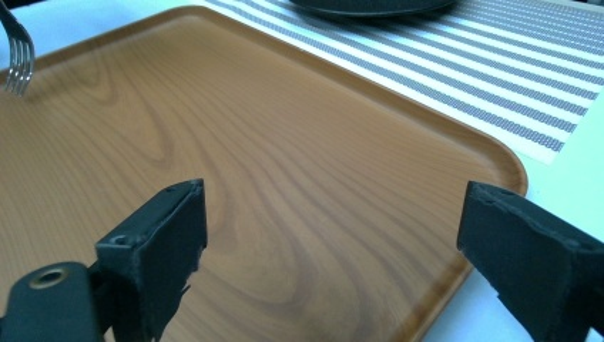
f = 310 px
Subtracting the depth of point (x=167, y=317) from that of point (x=351, y=43) gives 22 cm.
Subtracting the depth of point (x=311, y=242) from that of point (x=80, y=190) gives 4 cm.
The vector from point (x=329, y=143) to point (x=80, y=190) has a length of 16 cm.
